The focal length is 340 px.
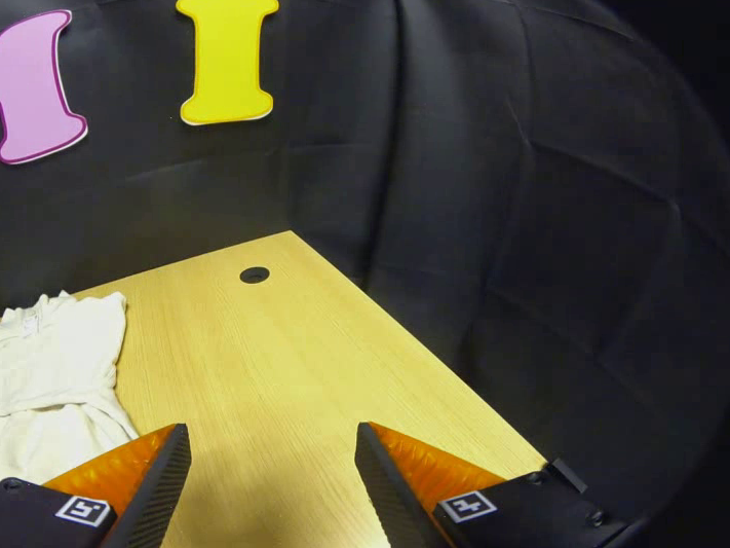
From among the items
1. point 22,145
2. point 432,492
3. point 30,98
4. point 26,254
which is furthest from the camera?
point 26,254

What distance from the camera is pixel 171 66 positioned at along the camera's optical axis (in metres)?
0.353

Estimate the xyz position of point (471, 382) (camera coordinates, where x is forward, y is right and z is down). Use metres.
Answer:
(0.803, 0.301, 0.310)

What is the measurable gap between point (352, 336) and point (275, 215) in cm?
37.0

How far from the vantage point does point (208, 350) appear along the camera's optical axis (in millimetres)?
409

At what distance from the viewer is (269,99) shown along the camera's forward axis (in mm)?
498

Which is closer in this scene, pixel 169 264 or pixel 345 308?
pixel 345 308

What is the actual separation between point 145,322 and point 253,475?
0.343 meters

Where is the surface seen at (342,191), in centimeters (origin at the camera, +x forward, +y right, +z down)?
(70.3, -4.2, -20.2)

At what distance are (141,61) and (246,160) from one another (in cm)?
29.3

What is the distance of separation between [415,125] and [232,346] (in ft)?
1.922

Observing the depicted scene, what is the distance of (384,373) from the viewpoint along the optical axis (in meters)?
0.405

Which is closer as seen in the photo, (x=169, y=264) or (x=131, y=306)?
(x=131, y=306)

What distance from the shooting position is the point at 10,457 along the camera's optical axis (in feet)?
0.484

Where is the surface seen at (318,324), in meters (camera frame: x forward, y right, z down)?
(0.478, -0.066, 0.084)

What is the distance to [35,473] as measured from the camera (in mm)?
154

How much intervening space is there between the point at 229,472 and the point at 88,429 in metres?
0.185

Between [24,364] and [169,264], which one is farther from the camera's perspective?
[169,264]

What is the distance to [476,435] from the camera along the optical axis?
1.075ft

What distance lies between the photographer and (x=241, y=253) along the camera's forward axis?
25.39 inches

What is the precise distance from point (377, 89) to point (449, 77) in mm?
161

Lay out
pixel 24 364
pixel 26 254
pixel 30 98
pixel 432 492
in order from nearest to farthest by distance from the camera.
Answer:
pixel 432 492 < pixel 30 98 < pixel 24 364 < pixel 26 254

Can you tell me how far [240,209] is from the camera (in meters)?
0.615
